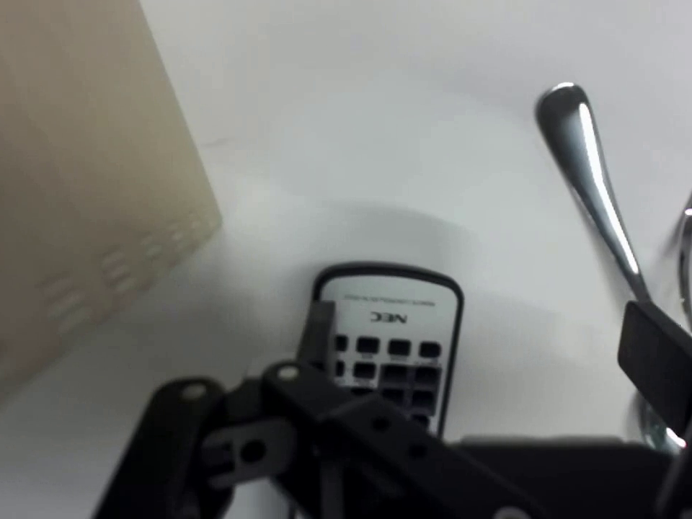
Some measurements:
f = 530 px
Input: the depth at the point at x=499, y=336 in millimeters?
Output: Along the camera's viewing axis, the point at x=499, y=336 is 199 mm out.
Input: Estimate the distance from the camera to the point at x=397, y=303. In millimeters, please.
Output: The z-distance from the camera to the point at x=397, y=303 is 185 mm.
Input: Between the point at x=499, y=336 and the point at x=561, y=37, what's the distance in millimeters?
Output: The point at x=561, y=37 lies at a distance from the point at x=499, y=336 of about 109 mm.
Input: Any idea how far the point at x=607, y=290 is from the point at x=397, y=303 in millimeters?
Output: Straight-line distance, the point at x=607, y=290 to the point at x=397, y=303: 83 mm.
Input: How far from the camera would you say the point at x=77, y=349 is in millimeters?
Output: The image puts the point at x=77, y=349 at a depth of 192 mm.
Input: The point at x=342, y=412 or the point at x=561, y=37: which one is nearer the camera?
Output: Of the point at x=342, y=412 and the point at x=561, y=37, the lower depth value goes to the point at x=342, y=412.
